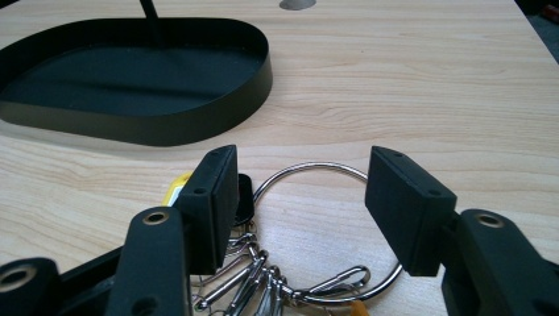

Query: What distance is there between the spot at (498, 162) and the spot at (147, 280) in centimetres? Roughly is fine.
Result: I get 20 cm.
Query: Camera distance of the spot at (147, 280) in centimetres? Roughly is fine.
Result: Looks like 5 cm.
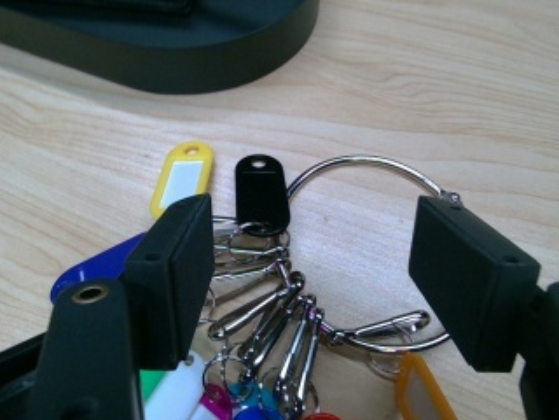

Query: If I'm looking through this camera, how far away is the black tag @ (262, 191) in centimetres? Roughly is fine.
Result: Maybe 16 cm.
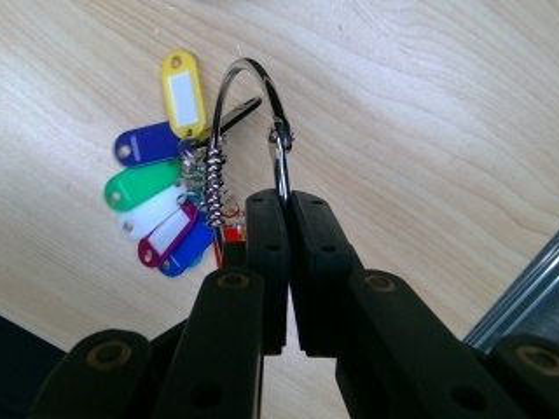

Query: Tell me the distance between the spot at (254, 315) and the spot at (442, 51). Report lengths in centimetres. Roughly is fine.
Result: Somewhere around 21 cm.
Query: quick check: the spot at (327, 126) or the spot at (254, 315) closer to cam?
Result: The spot at (254, 315) is closest.
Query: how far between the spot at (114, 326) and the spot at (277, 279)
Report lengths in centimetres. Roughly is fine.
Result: About 19 cm apart.
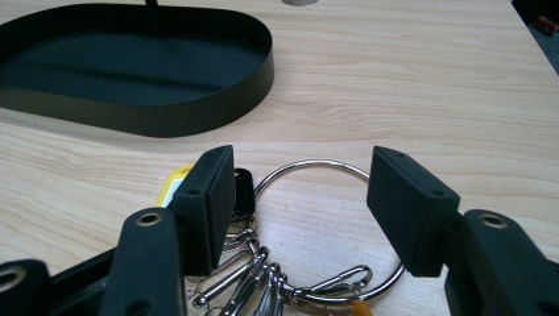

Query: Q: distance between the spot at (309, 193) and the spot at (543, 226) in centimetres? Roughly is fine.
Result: approx 12 cm
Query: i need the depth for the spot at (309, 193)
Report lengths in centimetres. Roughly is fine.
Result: The spot at (309, 193) sits about 17 cm away.
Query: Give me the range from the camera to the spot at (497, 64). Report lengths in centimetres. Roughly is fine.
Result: Approximately 25 cm.
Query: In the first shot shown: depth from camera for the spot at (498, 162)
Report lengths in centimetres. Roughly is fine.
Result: Close to 17 cm.
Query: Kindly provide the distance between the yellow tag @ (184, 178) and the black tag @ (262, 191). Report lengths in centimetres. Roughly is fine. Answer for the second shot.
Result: ~3 cm
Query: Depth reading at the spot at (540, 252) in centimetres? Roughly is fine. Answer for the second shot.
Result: Its depth is about 16 cm.
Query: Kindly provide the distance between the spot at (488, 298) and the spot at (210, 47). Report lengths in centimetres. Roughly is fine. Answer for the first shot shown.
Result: It's about 32 cm.
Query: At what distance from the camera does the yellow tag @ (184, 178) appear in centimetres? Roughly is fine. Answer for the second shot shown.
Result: Looks like 16 cm.
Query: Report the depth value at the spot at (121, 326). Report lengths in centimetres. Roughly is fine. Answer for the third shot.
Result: Depth: 23 cm.
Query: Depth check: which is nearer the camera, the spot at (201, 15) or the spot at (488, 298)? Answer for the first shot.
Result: Looks like the spot at (488, 298).
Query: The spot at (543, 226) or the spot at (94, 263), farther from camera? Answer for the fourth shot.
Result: The spot at (543, 226) is further away.
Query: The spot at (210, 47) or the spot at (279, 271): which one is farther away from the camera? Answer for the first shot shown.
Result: That's the spot at (210, 47).
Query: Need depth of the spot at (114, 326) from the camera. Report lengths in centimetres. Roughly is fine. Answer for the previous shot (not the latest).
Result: Around 23 cm.
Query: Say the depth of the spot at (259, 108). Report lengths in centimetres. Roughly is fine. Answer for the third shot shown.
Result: Estimated at 22 cm.
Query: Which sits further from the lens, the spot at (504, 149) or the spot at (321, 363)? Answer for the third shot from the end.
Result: The spot at (504, 149) is more distant.
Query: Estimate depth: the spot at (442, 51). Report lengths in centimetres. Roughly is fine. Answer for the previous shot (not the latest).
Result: 22 cm from the camera.
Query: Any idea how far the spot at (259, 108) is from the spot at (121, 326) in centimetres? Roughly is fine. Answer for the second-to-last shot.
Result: ~16 cm
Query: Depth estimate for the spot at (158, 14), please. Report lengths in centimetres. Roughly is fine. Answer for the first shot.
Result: It's about 41 cm away.
